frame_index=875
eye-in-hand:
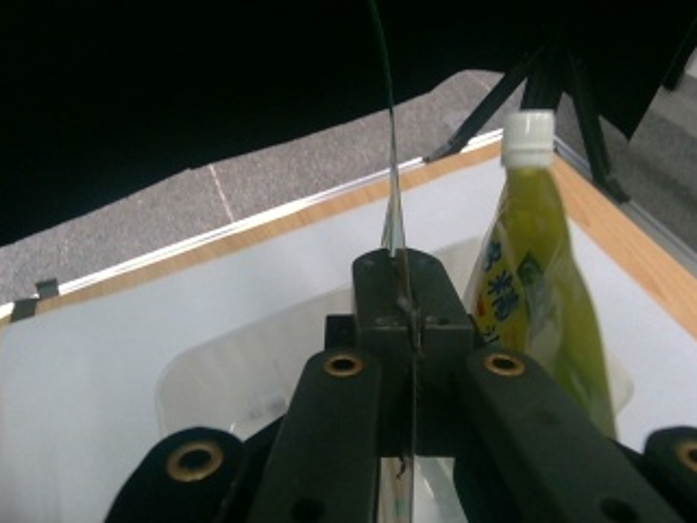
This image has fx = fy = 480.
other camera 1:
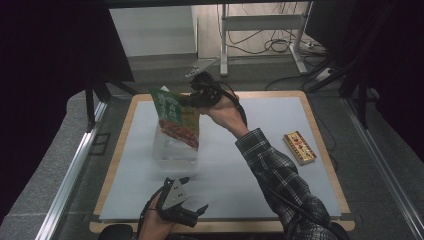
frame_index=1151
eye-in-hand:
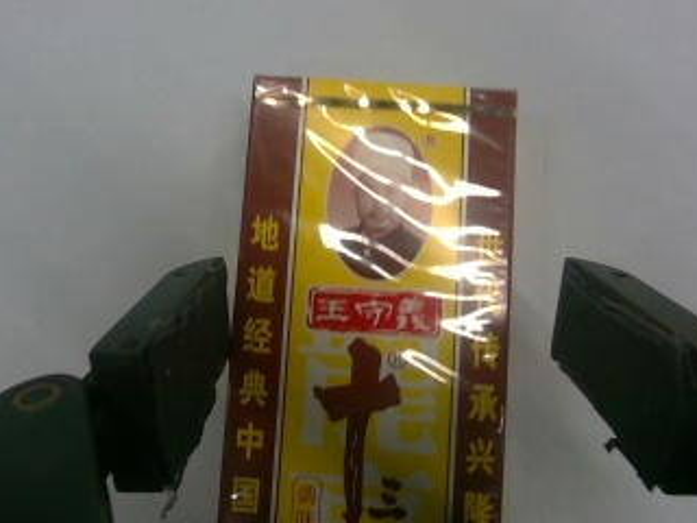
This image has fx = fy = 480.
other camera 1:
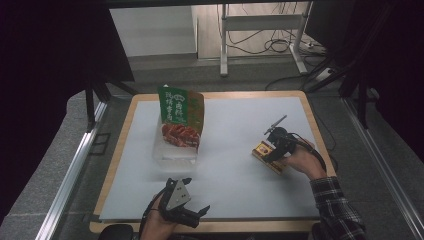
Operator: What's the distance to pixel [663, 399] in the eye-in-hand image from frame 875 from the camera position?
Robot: around 324 mm
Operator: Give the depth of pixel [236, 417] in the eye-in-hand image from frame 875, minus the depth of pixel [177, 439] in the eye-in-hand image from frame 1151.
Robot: 261 mm
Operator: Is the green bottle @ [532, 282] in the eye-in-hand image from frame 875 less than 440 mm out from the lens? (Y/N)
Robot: Y
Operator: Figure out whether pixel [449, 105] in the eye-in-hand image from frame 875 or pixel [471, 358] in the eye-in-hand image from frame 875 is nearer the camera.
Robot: pixel [471, 358] in the eye-in-hand image from frame 875
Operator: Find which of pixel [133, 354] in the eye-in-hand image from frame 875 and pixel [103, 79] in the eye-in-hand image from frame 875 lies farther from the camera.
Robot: pixel [103, 79] in the eye-in-hand image from frame 875
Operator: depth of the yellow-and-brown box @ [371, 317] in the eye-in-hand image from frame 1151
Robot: around 91 mm
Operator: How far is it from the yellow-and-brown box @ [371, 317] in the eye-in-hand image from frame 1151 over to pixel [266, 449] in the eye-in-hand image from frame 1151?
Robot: around 32 mm
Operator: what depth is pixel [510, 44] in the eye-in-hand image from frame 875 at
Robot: around 1434 mm
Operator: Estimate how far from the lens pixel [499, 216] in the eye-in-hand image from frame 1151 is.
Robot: around 87 mm
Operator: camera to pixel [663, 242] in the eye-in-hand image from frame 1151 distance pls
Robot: around 128 mm
